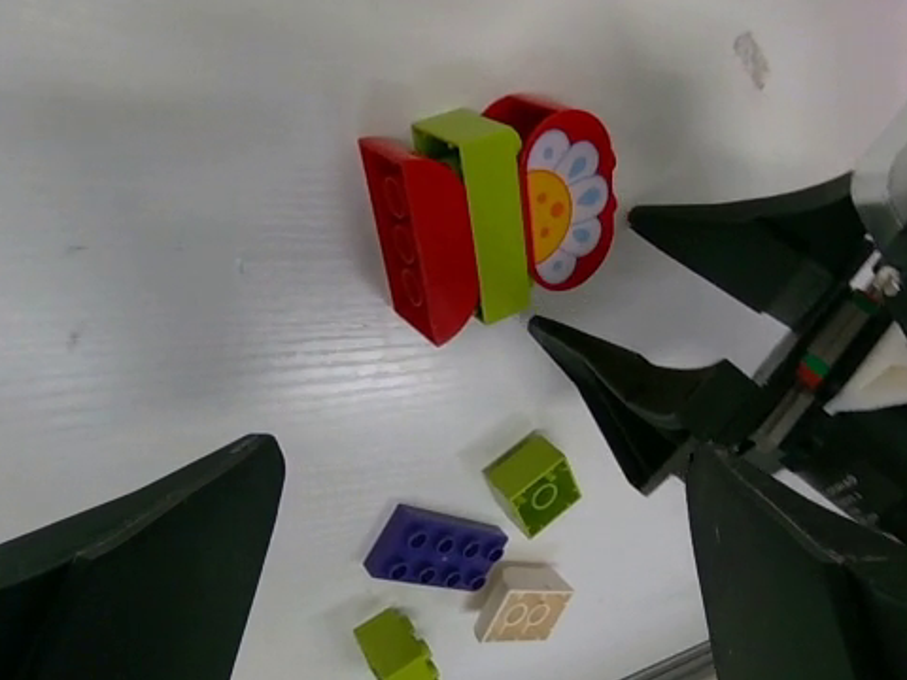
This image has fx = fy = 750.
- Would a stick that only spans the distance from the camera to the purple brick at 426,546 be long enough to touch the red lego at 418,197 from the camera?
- yes
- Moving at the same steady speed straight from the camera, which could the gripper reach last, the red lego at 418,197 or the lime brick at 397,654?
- the lime brick
